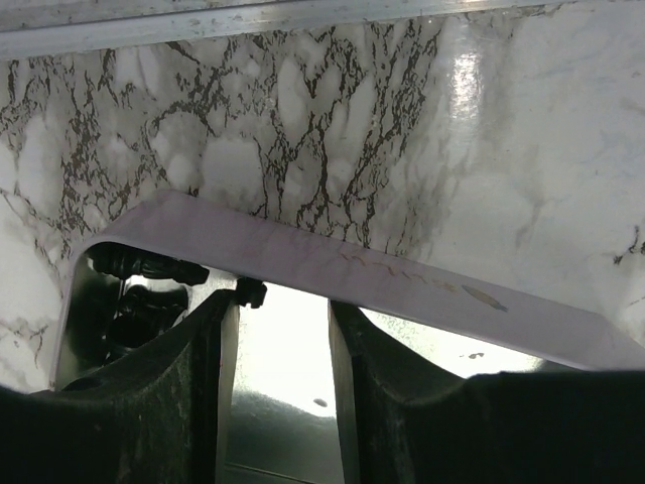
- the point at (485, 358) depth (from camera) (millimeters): 176
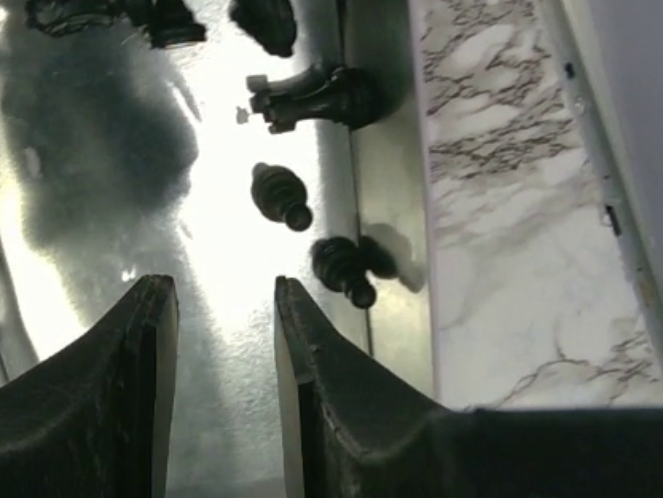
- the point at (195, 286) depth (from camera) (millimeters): 208
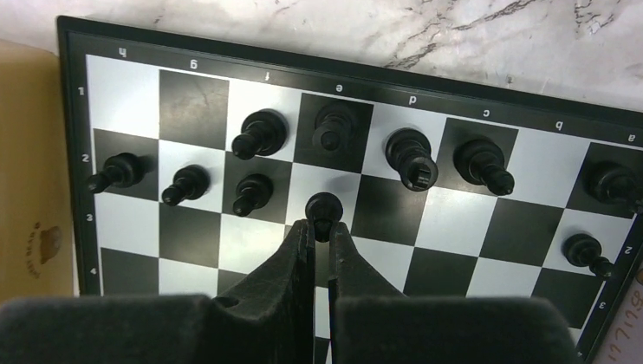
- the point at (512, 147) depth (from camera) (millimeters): 160
